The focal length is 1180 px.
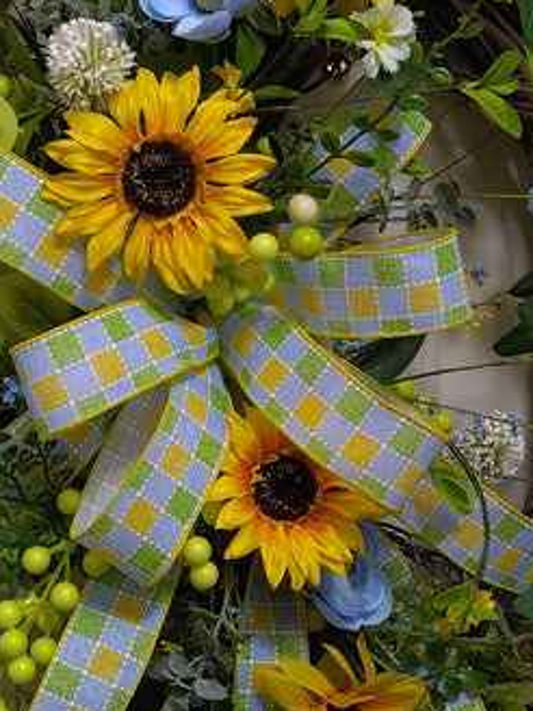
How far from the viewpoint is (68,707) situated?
71 centimetres

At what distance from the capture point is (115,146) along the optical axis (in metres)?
0.66

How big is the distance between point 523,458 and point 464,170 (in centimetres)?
22

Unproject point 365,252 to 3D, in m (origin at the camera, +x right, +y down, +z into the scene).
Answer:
(0.06, -0.06, 0.74)

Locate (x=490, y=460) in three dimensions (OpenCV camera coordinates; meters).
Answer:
(0.15, 0.07, 0.80)

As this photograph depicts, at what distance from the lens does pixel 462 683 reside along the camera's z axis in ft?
2.53

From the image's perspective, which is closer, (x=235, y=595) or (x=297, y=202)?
(x=297, y=202)

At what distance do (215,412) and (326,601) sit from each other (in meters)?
0.14

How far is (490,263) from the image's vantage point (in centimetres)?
90

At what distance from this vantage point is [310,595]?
2.55 feet

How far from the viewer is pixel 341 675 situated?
2.49 feet

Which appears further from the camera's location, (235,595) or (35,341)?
(235,595)

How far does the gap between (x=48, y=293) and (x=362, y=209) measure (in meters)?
0.22

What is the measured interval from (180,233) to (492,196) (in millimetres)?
248

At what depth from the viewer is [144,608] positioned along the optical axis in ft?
2.40

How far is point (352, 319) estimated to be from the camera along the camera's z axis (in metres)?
0.75

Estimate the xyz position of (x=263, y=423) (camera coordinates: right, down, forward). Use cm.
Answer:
(0, 4, 74)

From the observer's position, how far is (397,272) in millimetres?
727

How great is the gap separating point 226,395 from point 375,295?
0.37ft

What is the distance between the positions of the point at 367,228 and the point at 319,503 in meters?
0.23

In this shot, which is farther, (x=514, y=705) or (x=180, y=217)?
(x=514, y=705)
